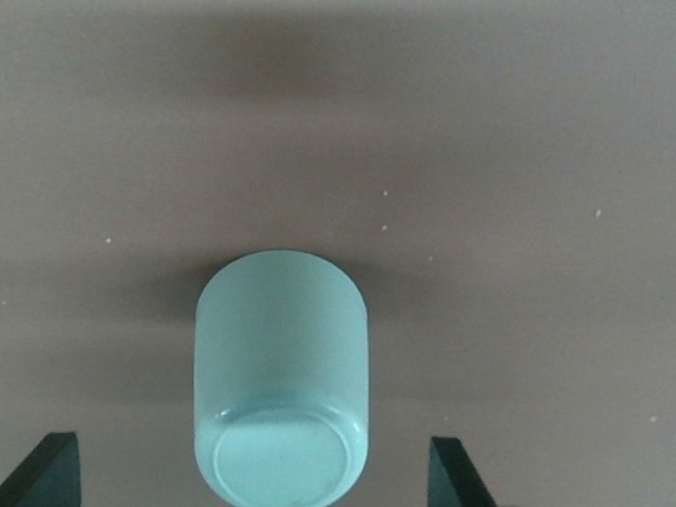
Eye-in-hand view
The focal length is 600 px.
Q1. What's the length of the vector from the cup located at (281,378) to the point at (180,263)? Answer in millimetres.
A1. They're about 88 mm apart.

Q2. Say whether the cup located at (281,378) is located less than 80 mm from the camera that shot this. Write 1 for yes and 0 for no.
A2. 0

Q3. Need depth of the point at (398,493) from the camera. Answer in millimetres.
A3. Roughly 315 mm from the viewpoint.

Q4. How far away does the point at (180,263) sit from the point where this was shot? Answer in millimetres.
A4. Roughly 251 mm.

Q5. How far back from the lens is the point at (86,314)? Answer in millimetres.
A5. Roughly 258 mm.

